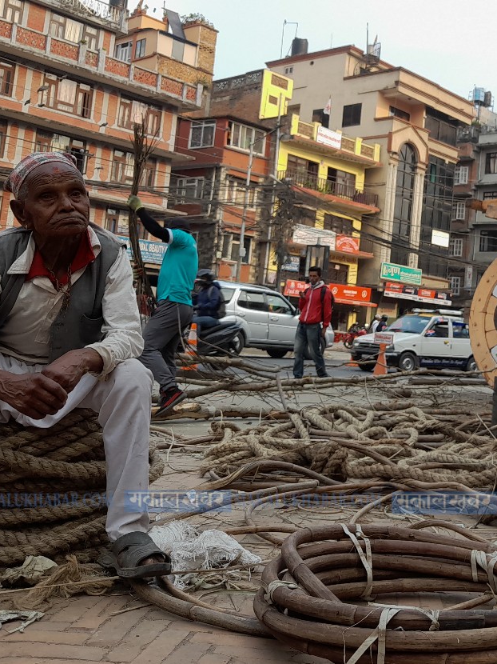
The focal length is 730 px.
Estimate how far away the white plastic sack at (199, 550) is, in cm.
241.0
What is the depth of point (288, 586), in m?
1.854
